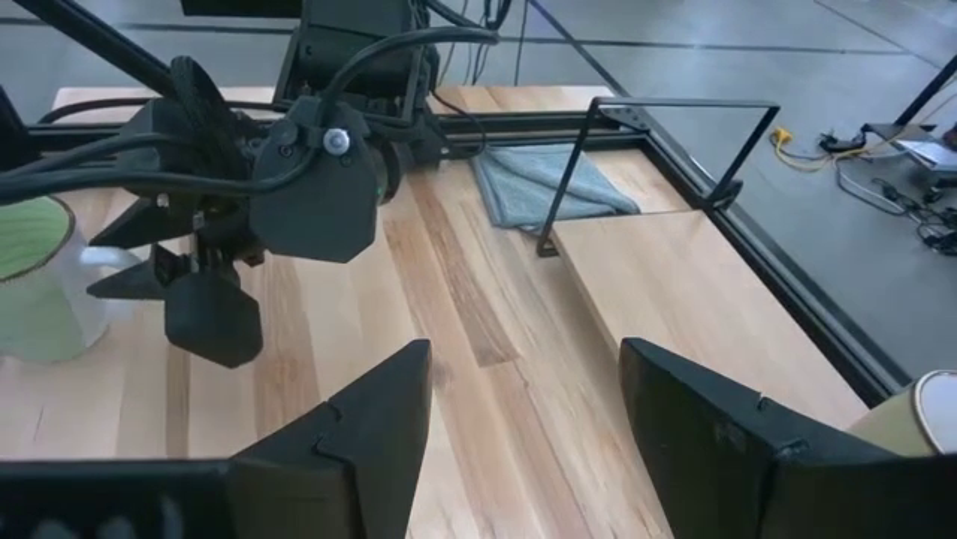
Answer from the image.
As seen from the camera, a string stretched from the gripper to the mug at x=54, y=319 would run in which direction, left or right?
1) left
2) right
1)
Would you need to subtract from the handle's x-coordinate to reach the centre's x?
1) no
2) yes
1)
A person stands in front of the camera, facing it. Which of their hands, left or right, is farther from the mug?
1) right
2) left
2)
